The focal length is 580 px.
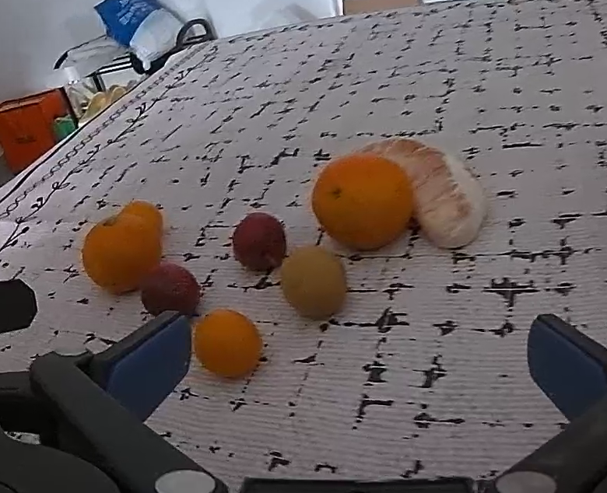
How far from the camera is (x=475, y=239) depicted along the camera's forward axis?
235 mm

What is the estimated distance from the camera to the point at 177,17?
6.375 feet

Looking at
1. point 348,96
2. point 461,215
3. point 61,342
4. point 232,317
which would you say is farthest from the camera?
point 348,96

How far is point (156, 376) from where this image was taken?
0.121 m

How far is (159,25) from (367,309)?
1.868 meters

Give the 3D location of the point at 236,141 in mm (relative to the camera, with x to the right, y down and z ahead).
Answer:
(-42, -66, 361)

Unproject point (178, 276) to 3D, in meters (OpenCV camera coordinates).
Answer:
(-0.052, 0.013, 0.239)

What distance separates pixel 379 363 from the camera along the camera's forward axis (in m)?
0.198

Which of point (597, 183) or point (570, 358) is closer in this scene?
point (570, 358)

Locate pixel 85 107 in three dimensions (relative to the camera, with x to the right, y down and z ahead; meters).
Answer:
(-0.861, -0.520, 2.117)

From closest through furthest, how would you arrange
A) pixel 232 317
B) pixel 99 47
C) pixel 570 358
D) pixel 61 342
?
pixel 570 358
pixel 232 317
pixel 61 342
pixel 99 47

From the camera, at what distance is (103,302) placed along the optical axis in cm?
27.0

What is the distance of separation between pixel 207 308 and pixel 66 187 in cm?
20.1

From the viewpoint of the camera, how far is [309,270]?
21.8 cm

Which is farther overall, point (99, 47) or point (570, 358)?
point (99, 47)

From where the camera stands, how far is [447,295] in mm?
215

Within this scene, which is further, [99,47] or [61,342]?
[99,47]

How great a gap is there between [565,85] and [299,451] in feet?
0.856

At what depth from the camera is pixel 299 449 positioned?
177mm

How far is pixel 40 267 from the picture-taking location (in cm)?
31.2

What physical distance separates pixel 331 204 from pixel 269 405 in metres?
0.087

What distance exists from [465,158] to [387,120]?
2.52 inches

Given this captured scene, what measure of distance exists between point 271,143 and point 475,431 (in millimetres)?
227
